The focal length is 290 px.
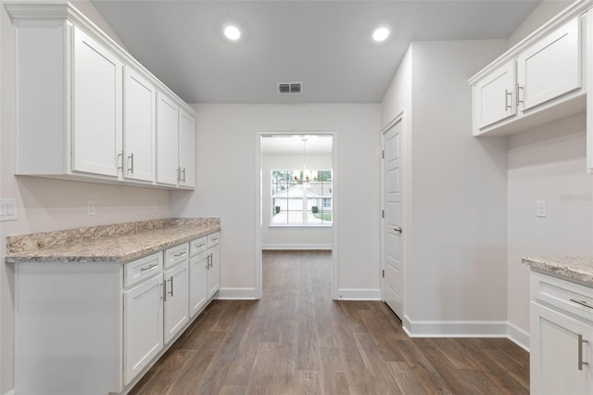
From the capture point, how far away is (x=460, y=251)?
2699mm

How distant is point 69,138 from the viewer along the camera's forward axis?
1.73 metres

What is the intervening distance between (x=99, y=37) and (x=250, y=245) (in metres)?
2.60

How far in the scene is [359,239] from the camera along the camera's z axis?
374cm

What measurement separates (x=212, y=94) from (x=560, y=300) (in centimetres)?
366

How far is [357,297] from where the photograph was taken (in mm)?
3717

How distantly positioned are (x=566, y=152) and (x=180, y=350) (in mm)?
3413

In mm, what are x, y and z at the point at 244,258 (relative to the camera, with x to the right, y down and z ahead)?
(-687, 797, 3758)

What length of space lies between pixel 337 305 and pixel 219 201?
6.56 ft

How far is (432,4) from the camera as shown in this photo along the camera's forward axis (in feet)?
8.05

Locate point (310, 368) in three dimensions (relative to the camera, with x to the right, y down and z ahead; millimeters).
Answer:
(110, 1308, 2189)

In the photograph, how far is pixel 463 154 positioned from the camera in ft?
8.84

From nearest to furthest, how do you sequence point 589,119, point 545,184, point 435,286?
point 589,119 → point 545,184 → point 435,286

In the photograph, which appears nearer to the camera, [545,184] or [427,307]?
[545,184]

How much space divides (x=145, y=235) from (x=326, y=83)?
8.38 ft

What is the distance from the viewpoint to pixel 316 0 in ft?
8.09

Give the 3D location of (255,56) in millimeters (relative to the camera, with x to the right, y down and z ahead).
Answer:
(-434, -1489, 3016)

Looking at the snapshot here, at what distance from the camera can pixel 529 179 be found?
2430 mm

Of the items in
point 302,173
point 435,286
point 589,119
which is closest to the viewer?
point 589,119

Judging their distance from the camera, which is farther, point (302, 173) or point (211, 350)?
point (302, 173)

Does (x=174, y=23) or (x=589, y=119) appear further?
(x=174, y=23)

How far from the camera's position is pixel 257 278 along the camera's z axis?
3752 millimetres

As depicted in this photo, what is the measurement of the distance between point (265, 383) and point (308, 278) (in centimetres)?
277
